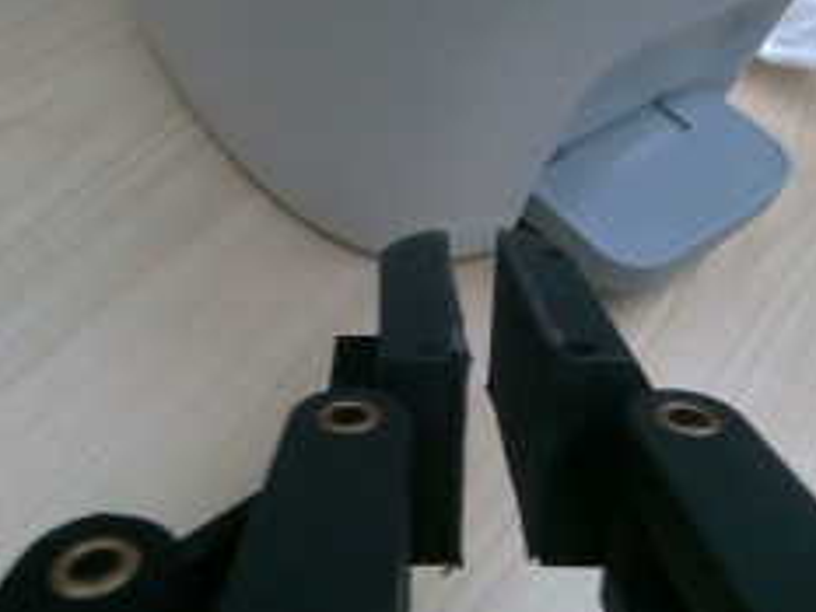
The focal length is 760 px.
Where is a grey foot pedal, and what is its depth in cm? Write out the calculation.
Location: (663, 180)
Edges: (614, 123), (702, 254)
Size in pixels = √((702 - 614)² + (254 - 123)²) = 158 px
Real size ≈ 4.1 cm
Depth = focal length × real size / size in pixels = 760 × 4.1 / 158 = 19.7 cm
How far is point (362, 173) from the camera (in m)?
0.176
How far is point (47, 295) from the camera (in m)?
0.185
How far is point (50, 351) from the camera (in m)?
0.177
